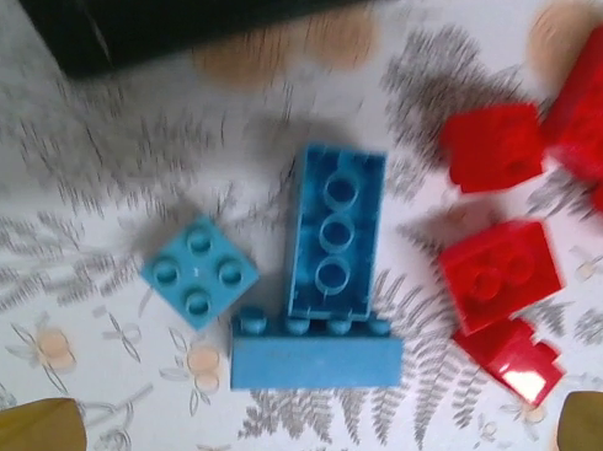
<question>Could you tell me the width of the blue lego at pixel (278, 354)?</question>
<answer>25mm</answer>
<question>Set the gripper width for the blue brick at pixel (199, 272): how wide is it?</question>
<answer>31mm</answer>
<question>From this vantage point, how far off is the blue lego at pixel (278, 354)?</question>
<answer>170mm</answer>
